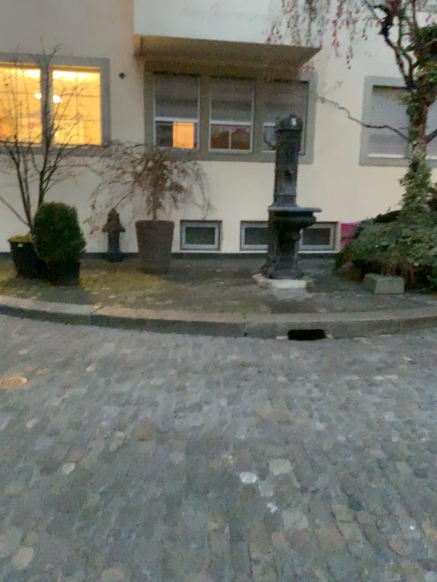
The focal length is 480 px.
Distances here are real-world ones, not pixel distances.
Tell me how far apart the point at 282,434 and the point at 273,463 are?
31 centimetres

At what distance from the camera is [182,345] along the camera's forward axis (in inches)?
167

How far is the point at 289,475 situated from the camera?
2238mm

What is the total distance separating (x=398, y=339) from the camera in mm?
4746

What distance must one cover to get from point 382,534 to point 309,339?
9.47ft

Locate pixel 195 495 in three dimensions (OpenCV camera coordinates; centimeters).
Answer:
(-9, 90, 206)

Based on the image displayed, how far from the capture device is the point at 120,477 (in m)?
2.16

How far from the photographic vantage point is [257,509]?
199 centimetres

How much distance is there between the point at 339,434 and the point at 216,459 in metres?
0.74

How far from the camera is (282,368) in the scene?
12.3ft

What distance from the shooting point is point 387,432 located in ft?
8.87

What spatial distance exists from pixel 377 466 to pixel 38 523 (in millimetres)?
1550

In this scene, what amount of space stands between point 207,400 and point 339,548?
4.60 ft

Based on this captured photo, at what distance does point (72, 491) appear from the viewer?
2.05 metres

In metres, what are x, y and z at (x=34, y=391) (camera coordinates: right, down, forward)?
(-1.16, 0.68, 3.06)

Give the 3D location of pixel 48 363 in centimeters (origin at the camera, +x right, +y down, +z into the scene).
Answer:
(-126, 59, 357)

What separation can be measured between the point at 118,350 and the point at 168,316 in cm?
102

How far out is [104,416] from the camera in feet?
9.05
